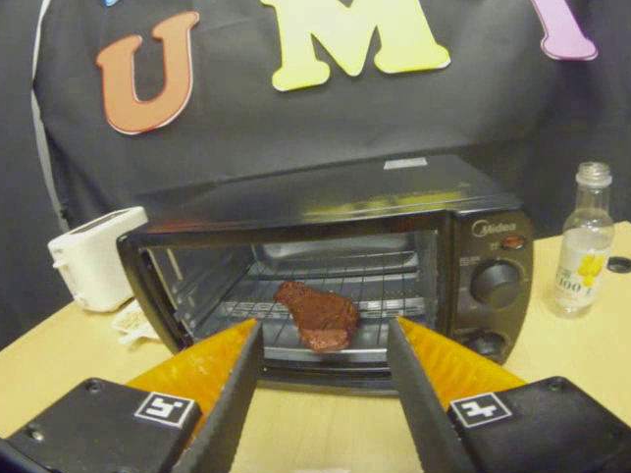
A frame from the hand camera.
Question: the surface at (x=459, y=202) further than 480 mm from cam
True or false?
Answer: false

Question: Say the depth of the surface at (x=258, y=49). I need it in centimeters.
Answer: 53.6 cm

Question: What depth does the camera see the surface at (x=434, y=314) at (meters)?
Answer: 0.236 m

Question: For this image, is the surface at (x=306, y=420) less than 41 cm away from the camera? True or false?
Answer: true

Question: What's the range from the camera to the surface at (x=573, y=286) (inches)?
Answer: 10.3 in

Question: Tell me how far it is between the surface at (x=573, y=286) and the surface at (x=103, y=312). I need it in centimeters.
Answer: 74.9 cm

